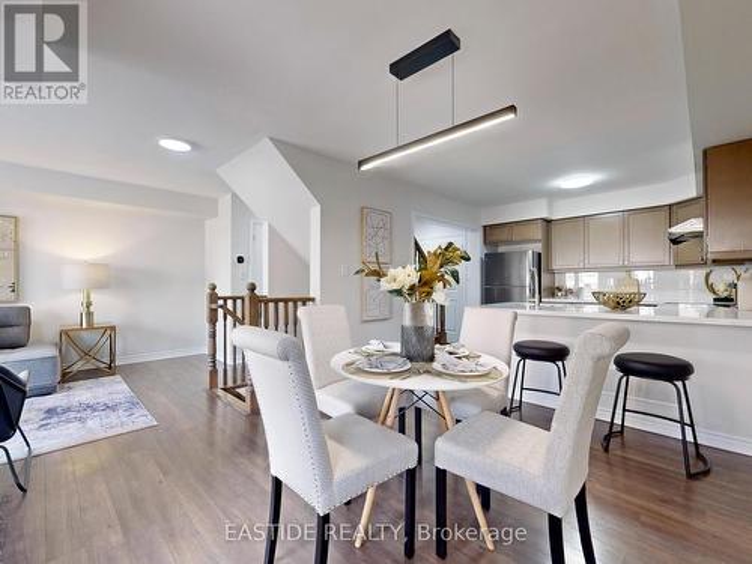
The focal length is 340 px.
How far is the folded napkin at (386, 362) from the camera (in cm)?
170.5
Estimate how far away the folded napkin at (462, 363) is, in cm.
167.8
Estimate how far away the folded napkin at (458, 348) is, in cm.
206.2
